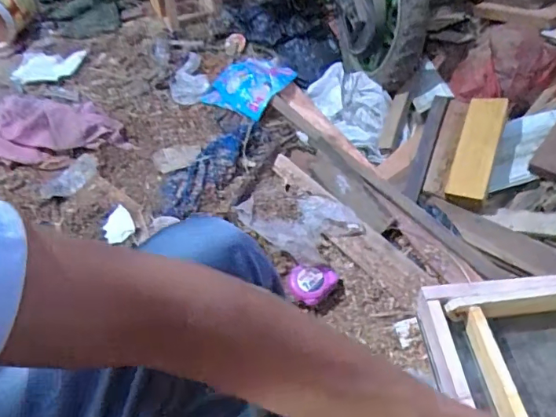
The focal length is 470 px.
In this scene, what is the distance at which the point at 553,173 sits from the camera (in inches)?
36.41

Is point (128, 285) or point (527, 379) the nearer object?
point (128, 285)

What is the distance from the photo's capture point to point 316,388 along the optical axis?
28.7cm

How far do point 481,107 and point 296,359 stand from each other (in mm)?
904

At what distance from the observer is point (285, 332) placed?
0.277m

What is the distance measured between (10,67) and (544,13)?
143.9 centimetres

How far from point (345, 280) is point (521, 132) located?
1.776 feet

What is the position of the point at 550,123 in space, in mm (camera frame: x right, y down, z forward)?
(603, -187, 1014)

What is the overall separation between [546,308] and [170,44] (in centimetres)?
121.3

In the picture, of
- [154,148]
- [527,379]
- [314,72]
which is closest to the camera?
[527,379]

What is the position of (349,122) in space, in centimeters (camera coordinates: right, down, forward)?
(18.8, -22.5, 122.3)

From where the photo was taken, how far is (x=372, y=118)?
1193 mm

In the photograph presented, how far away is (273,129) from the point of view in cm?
117.6

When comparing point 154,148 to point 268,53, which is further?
point 268,53

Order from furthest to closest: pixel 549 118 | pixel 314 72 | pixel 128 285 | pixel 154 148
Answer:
pixel 314 72, pixel 154 148, pixel 549 118, pixel 128 285

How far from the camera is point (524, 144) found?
1.016 meters

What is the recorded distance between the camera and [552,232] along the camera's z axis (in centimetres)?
84.9

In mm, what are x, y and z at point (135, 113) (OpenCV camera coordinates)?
(-365, -244, 1232)

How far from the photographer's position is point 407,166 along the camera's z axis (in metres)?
1.066

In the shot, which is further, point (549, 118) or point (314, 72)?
point (314, 72)

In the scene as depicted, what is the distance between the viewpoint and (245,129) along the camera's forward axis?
45.29 inches

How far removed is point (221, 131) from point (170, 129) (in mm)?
129

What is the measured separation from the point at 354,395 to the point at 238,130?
93.0cm
